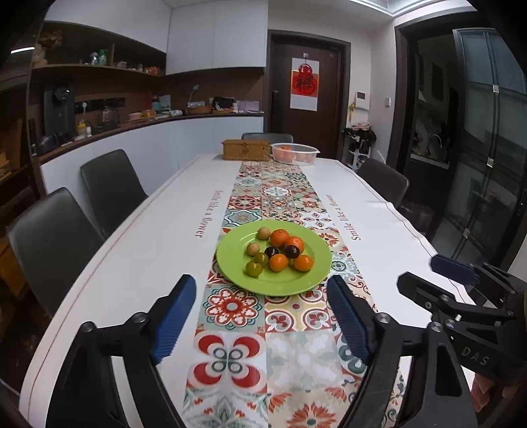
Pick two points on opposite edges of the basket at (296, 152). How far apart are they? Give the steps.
Actual size ≈ 24.2 cm
Edges: (271, 152), (316, 155)
Size in the image = sqrt((316 - 271)^2 + (155 - 152)^2) = 45 px
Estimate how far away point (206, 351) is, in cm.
22.6
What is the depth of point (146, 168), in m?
1.328
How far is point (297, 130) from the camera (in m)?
2.279
